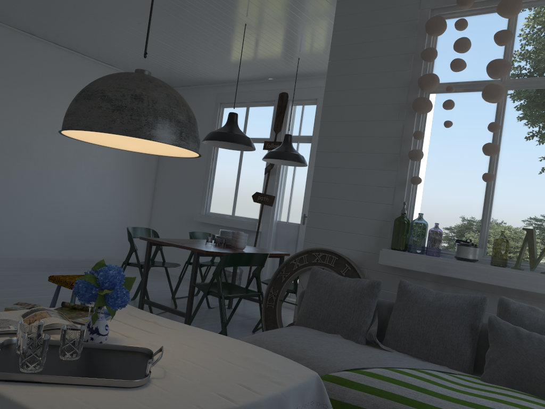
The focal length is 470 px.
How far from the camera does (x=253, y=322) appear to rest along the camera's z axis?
19.6ft

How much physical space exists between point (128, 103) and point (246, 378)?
1.17 meters

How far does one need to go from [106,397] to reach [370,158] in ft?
10.7

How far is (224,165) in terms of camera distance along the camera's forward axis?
8615 millimetres

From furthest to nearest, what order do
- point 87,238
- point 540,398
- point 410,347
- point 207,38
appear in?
point 87,238
point 207,38
point 410,347
point 540,398

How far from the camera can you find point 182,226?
9030 millimetres

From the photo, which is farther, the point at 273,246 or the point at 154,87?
the point at 273,246

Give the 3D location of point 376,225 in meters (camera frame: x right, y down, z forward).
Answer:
(0.92, 0.11, 4.17)

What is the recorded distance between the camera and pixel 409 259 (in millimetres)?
3800

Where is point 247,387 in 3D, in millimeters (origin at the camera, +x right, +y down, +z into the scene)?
(-94, 661, 1791)

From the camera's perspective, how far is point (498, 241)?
1065 cm

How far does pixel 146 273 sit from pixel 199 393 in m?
3.89

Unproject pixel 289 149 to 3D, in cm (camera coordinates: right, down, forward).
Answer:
(24, -88, 649)

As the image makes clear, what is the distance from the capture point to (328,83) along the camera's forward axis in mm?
4597

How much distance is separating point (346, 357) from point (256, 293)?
1.94 metres

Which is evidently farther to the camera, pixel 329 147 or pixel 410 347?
pixel 329 147

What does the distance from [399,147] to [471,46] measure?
99 centimetres

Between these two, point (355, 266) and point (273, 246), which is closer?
point (355, 266)

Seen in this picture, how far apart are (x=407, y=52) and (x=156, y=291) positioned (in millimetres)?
4971

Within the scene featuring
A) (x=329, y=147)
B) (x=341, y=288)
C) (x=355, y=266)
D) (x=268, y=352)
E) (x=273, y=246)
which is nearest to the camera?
(x=268, y=352)

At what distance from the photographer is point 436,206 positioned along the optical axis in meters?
3.94

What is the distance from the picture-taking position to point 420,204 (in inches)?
158

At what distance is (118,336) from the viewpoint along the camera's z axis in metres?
2.21
